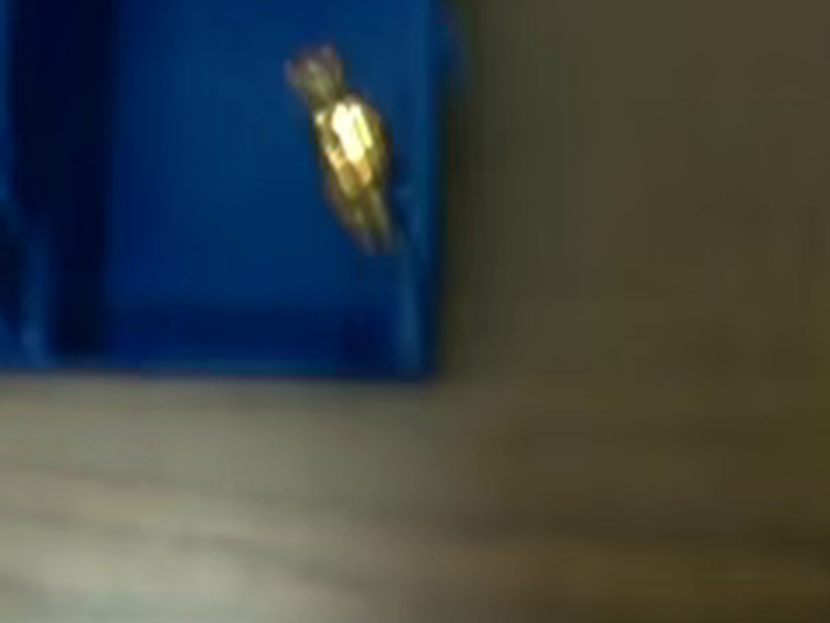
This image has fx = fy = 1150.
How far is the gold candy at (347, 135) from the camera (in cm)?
31.8
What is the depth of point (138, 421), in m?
0.312
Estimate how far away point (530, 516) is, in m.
0.308
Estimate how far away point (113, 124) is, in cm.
31.7
